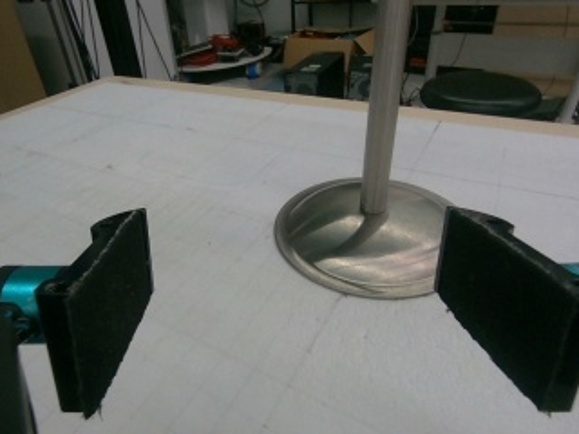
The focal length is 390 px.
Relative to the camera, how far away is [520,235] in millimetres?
296

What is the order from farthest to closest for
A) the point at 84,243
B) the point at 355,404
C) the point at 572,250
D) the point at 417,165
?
the point at 417,165 > the point at 84,243 > the point at 572,250 > the point at 355,404

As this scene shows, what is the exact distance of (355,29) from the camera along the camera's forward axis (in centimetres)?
291.9

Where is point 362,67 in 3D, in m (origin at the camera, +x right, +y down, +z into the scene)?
(0.332, -0.688, 1.844)

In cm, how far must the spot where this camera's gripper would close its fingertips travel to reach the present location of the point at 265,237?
19.2

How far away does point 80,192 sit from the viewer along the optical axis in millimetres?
372

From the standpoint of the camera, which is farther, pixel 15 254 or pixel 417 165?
pixel 417 165

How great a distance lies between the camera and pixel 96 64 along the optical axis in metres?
1.474

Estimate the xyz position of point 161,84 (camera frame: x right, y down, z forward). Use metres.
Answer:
(-0.228, -0.237, 0.681)

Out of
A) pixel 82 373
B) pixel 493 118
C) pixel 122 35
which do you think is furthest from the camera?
pixel 122 35

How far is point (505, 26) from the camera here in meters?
2.065

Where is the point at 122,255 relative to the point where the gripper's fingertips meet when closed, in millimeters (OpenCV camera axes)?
(-35, 2, -30)

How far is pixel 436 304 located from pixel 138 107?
0.512 m

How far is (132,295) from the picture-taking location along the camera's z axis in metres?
0.089

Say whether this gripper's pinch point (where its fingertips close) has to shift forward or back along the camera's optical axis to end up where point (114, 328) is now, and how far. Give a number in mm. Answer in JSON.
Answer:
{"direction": "back", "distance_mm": 35}

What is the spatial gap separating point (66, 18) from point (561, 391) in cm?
182.3

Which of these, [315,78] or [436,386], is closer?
[436,386]

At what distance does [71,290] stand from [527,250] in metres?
0.084

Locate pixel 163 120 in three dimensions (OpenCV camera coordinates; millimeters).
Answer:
(-173, -133, 525)

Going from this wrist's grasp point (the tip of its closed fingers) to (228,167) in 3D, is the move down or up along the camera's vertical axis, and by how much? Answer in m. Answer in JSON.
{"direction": "up", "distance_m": 0.058}

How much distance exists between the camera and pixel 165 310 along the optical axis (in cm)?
24.4

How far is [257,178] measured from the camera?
1.248 ft

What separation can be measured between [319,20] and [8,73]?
8.031ft

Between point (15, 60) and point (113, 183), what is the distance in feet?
6.397

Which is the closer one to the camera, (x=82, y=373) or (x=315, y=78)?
(x=82, y=373)

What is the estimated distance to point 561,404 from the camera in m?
0.073

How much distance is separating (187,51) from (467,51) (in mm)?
2036
